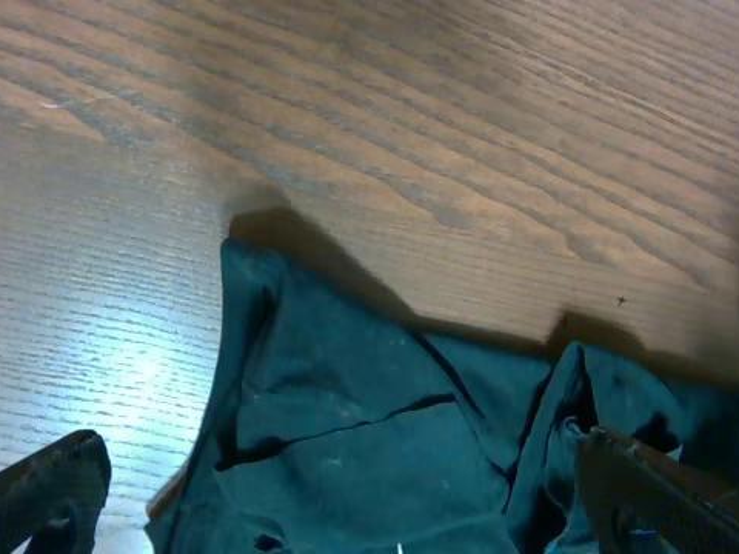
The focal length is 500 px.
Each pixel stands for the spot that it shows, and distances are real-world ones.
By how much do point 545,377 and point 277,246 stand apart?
0.166 meters

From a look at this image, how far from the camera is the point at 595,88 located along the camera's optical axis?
0.274 m

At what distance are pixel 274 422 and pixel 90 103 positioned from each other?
0.543ft

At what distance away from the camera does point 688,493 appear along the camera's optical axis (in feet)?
0.227

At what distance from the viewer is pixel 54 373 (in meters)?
0.226

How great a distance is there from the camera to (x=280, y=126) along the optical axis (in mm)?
235

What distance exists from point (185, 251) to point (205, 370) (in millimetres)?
60

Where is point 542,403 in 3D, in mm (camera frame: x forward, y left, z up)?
(283, -96, -71)

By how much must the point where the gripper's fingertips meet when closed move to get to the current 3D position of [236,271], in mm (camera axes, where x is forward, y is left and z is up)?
(127, 54, 36)

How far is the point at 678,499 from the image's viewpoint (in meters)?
0.070

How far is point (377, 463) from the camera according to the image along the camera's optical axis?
0.829 feet

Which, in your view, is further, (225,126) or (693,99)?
(693,99)

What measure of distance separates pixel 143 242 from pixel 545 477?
251 millimetres

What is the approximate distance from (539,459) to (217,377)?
187 millimetres

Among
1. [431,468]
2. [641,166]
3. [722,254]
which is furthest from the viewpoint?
[722,254]

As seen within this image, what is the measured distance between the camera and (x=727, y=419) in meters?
0.307

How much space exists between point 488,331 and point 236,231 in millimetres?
147

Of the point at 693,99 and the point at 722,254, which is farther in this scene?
the point at 722,254

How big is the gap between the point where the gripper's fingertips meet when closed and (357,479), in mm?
170

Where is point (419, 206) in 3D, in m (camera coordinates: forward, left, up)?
(0.259, -0.025, 0.036)

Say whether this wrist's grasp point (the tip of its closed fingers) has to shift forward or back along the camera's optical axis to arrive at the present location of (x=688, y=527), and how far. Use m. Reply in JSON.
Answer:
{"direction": "back", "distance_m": 0.026}

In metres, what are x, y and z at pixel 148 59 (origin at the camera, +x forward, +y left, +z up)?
(0.215, 0.098, 0.096)

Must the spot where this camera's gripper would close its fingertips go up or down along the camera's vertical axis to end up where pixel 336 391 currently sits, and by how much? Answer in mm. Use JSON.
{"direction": "down", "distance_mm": 20}

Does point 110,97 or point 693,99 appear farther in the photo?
point 693,99

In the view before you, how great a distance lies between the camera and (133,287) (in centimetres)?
22.9

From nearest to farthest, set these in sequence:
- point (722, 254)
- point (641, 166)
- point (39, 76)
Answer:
point (39, 76)
point (641, 166)
point (722, 254)

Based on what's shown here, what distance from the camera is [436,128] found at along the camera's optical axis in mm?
254
